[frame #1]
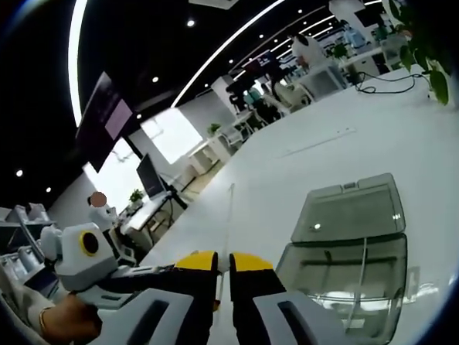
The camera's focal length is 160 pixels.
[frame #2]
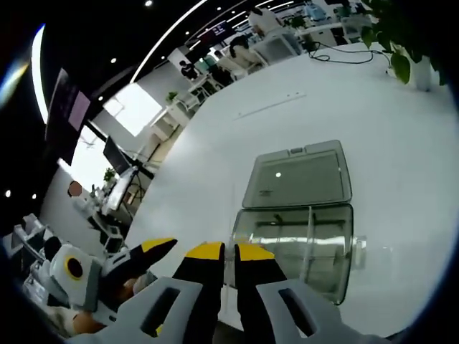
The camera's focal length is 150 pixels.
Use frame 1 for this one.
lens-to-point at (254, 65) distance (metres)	2.29
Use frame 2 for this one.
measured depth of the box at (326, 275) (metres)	0.13
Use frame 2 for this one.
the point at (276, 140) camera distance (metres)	0.34
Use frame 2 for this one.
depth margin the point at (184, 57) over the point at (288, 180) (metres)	3.65
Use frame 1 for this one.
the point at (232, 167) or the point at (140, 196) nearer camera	point at (232, 167)
